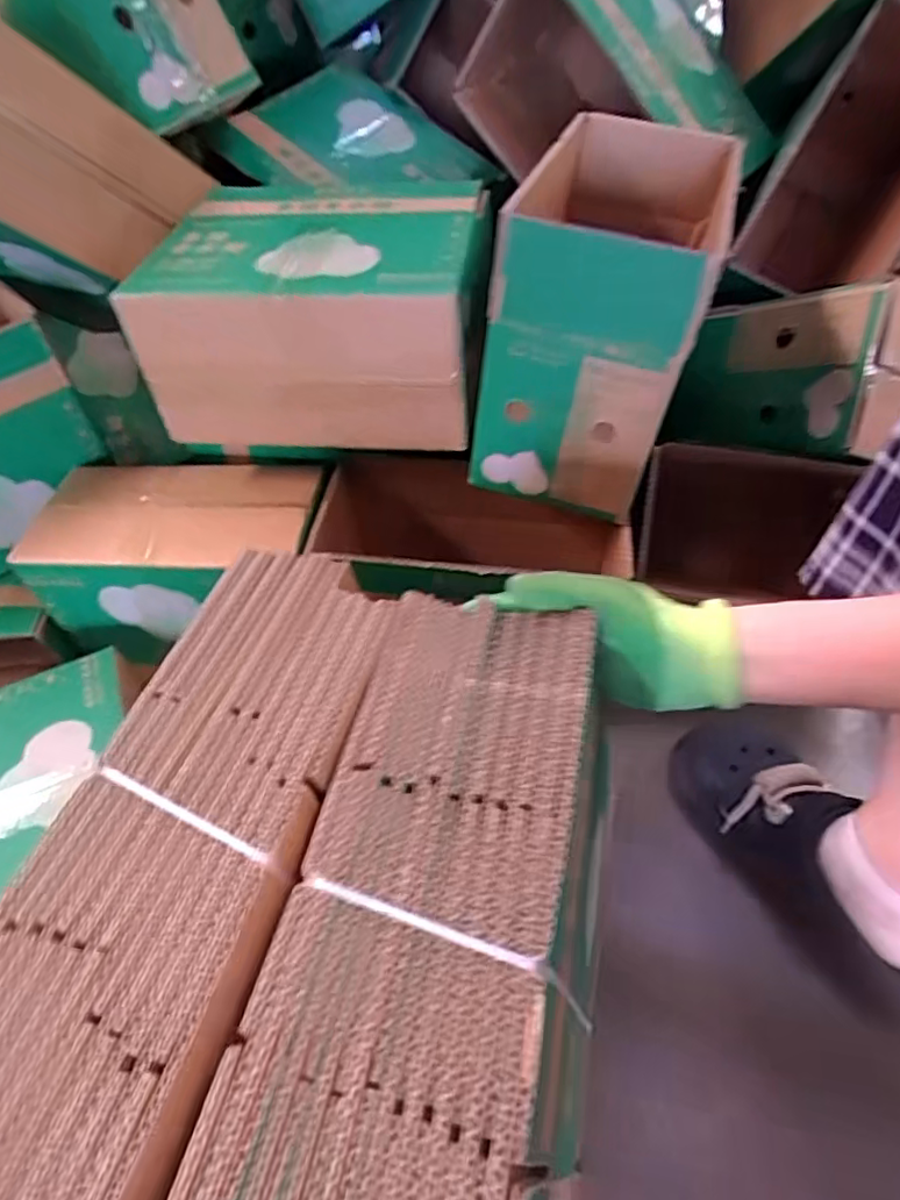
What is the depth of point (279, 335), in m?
0.534
